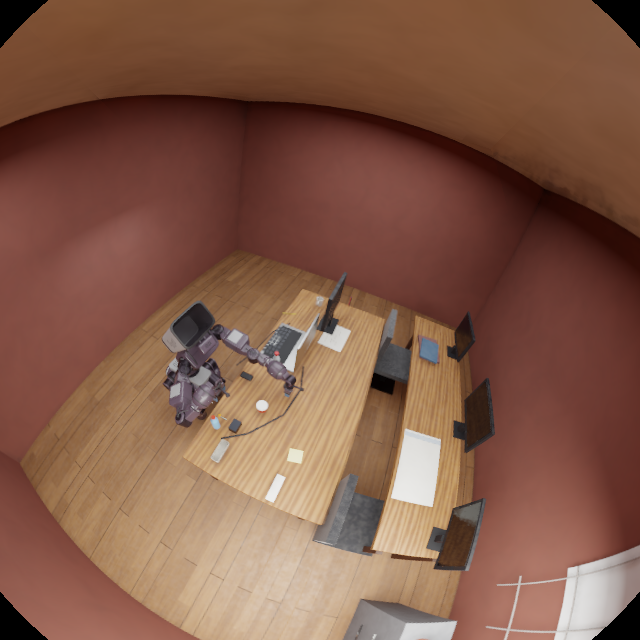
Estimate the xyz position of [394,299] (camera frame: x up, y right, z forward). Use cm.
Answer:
(37.5, 136.3, 448.4)

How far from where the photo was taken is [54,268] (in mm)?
1475

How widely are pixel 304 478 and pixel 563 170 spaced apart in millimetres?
2948

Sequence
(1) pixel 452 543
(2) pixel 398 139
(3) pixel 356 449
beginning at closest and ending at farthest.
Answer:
(1) pixel 452 543
(3) pixel 356 449
(2) pixel 398 139

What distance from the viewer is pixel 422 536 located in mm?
1196

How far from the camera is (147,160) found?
81.39 inches

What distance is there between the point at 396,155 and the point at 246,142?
2.54m

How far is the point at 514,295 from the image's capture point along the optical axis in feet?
9.50

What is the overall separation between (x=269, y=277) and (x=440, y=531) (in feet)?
14.12

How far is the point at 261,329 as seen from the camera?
3463 millimetres

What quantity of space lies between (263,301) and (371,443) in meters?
2.60

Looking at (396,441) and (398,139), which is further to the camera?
(398,139)

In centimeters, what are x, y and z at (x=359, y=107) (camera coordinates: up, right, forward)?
(268.6, 49.9, 238.0)

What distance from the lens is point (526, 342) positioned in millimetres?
2332

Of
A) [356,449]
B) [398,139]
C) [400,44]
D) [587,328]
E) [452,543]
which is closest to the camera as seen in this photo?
[400,44]

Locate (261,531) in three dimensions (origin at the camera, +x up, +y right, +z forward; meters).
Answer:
(-1.867, -0.516, 1.643)

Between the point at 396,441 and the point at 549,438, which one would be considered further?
the point at 396,441

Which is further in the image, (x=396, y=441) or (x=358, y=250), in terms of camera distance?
(x=358, y=250)

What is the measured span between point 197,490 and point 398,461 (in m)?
1.81

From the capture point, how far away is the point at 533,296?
94.78 inches

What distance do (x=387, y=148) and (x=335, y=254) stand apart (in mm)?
2030

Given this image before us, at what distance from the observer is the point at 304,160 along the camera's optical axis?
3.48m

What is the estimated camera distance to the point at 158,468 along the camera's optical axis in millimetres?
1818
